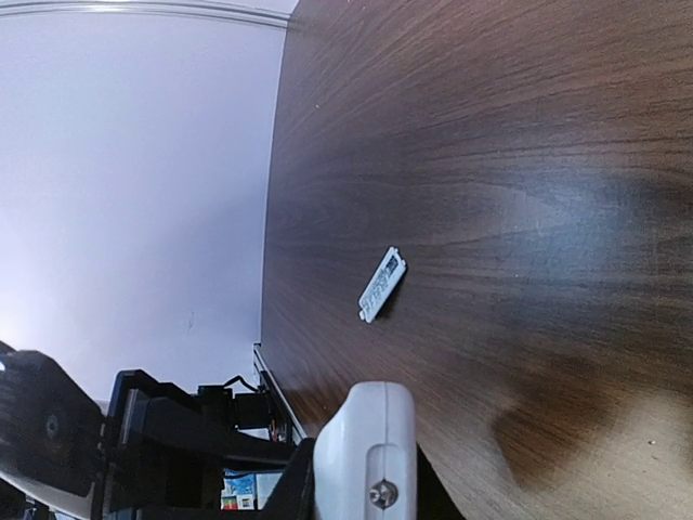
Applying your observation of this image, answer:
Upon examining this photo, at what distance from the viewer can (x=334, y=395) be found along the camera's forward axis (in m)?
0.35

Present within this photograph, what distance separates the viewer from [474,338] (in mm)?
178

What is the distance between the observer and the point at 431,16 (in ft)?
0.70

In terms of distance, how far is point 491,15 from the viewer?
0.16 meters

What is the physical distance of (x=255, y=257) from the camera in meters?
0.74

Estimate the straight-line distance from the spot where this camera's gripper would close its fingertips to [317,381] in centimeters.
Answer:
31.4

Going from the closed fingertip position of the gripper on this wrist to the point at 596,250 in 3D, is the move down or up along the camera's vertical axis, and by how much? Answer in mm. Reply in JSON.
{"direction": "up", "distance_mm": 57}

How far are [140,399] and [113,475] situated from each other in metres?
0.04

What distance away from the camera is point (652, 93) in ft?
0.30

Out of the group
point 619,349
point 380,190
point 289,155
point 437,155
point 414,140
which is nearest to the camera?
point 619,349

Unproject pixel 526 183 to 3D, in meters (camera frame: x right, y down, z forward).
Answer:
(0.079, -0.033, 0.150)

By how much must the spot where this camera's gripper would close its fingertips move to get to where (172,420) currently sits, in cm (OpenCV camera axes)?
(-7.5, 1.2, 3.6)

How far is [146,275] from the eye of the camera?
0.66 meters

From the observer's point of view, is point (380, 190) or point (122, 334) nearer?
point (380, 190)

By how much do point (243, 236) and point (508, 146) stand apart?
639 mm

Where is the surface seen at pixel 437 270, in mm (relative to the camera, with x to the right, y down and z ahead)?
(50, 7, 209)

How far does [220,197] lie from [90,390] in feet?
1.67

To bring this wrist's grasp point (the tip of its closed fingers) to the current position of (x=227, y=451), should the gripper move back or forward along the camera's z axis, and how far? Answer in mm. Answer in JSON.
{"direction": "forward", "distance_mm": 33}

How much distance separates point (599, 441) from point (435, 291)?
124 mm

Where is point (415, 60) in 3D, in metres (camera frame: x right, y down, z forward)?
(0.045, -0.140, 0.232)

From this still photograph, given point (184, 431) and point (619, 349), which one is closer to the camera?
point (619, 349)

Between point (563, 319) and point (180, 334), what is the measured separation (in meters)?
0.73

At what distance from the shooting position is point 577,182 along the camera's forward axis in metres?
0.12

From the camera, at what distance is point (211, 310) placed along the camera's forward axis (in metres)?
0.71

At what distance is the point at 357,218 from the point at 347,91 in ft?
0.45

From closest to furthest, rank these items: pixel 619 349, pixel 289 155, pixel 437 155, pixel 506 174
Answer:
pixel 619 349, pixel 506 174, pixel 437 155, pixel 289 155

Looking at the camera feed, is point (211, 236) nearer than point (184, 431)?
No
